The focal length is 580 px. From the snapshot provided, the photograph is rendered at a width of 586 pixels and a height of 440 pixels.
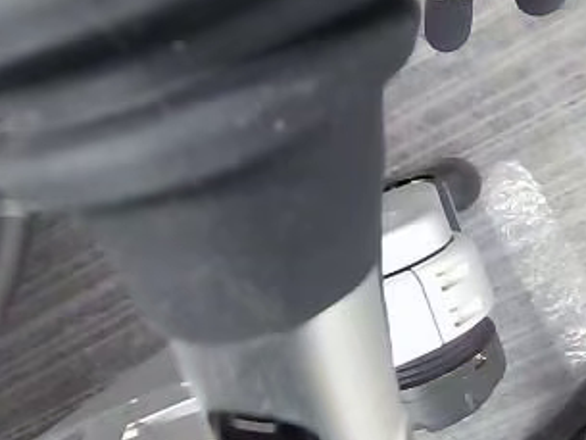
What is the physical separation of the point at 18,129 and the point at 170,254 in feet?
0.07

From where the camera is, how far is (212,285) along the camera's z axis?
79mm

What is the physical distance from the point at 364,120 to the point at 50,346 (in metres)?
0.78

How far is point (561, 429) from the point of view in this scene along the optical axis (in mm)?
615

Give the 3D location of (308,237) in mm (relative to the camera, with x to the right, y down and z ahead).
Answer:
(2, 2, 77)

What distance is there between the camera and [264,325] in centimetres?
8.4

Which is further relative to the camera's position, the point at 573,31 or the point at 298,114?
the point at 573,31

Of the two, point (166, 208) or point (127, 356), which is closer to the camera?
point (166, 208)

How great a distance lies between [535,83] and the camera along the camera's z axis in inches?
23.43

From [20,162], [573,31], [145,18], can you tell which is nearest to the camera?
[145,18]

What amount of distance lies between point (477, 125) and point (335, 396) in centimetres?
57.0

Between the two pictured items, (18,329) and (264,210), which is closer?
(264,210)

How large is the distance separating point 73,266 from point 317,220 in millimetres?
718

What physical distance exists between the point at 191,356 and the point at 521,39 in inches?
23.60

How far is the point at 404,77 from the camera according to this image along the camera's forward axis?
61.6 centimetres

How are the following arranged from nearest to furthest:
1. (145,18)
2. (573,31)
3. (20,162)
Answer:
(145,18), (20,162), (573,31)

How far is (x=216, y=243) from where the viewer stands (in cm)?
6.2

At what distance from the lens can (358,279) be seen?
3.41 inches

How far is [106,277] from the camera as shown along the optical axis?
28.57 inches

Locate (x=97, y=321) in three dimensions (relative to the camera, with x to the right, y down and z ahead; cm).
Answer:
(-24.0, 12.3, 73.7)

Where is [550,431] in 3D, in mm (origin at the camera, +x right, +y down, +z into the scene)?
(272, 221, 636)

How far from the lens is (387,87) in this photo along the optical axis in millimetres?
623

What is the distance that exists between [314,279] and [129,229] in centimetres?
3.2
